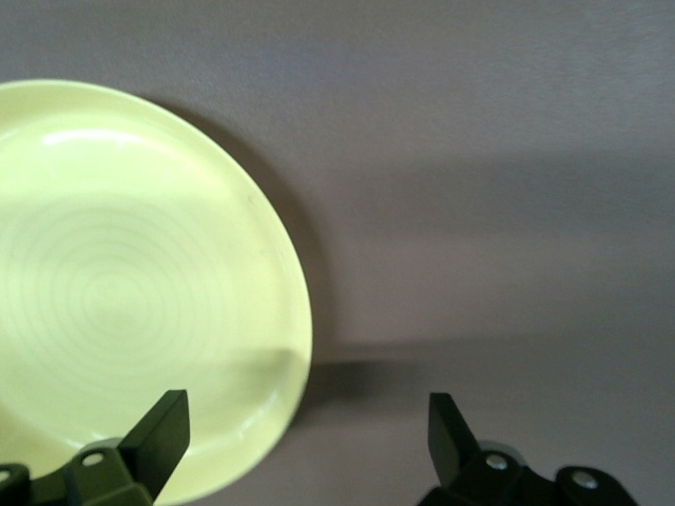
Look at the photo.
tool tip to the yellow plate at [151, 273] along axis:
0.6 inches.
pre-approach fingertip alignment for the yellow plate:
Left 2.7 inches / up 2.0 inches.
